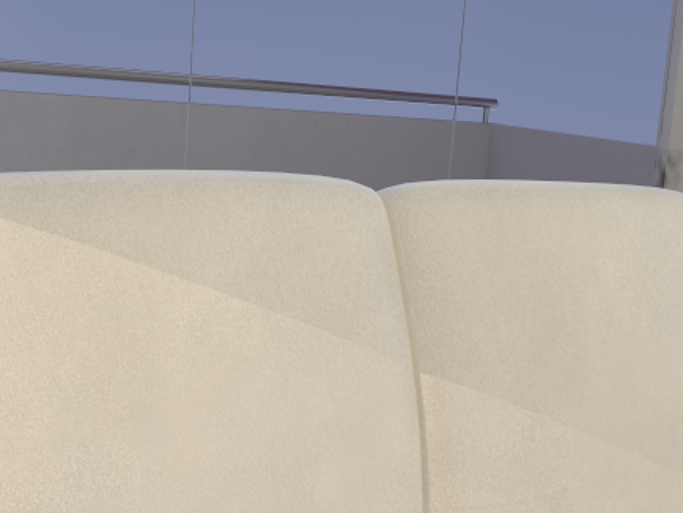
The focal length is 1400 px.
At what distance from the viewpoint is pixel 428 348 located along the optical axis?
1727 millimetres

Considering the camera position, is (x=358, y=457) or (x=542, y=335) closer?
(x=358, y=457)

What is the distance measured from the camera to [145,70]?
13.8ft

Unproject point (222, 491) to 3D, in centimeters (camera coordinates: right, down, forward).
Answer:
(-13, 26, 152)

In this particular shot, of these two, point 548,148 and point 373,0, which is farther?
point 548,148

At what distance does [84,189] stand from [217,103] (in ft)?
9.37

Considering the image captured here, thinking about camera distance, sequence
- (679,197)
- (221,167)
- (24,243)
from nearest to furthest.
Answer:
(24,243) → (679,197) → (221,167)

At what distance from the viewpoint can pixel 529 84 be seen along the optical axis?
4977mm

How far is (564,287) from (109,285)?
0.63 metres

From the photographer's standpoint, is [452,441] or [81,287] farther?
[452,441]

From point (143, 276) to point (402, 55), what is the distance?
3253 mm

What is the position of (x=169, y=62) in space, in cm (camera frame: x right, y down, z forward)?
(-51, -57, 425)

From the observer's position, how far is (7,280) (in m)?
1.45

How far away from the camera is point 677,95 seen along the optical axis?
5323 millimetres

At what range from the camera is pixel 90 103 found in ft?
13.6

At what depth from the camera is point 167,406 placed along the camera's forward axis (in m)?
1.50

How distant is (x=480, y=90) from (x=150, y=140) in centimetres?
124

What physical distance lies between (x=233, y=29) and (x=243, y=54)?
0.27 feet

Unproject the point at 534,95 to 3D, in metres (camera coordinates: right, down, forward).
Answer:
(0.69, -0.58, 5.00)

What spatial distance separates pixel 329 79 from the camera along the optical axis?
4547mm

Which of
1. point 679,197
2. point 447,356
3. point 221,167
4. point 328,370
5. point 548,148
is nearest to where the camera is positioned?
point 328,370

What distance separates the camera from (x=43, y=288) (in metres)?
1.46

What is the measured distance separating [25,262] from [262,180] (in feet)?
1.02
